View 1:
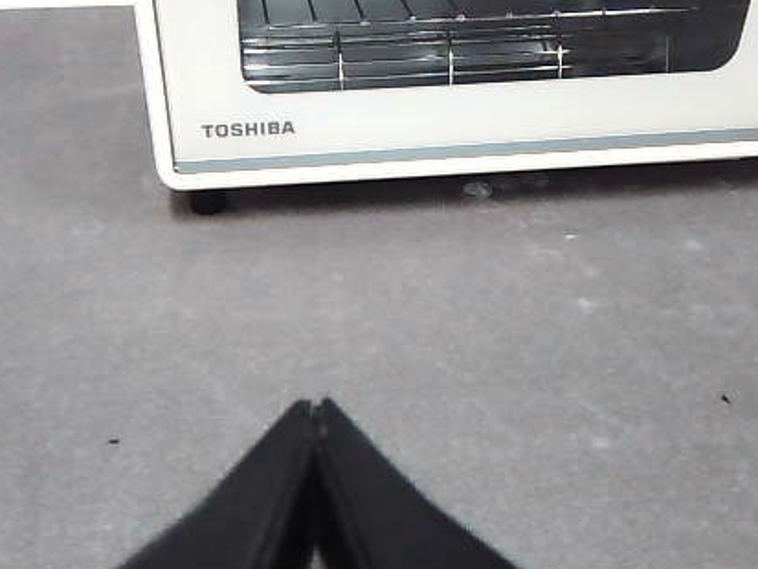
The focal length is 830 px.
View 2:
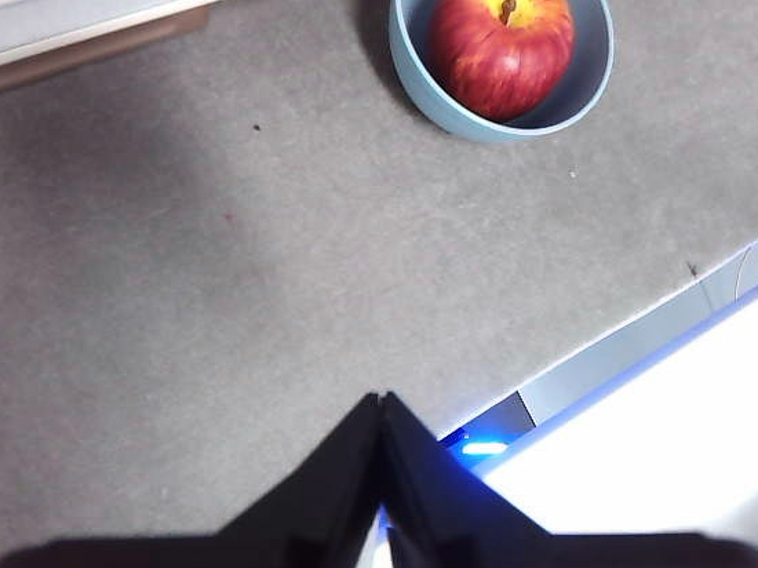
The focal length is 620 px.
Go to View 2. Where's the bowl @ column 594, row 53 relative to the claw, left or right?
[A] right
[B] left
[A] right
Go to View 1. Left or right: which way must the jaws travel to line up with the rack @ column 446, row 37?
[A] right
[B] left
[A] right
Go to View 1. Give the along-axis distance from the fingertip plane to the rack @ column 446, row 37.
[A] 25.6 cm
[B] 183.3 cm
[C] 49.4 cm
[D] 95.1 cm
[A] 25.6 cm
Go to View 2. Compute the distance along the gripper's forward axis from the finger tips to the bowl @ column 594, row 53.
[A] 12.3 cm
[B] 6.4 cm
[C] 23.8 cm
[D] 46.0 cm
[C] 23.8 cm
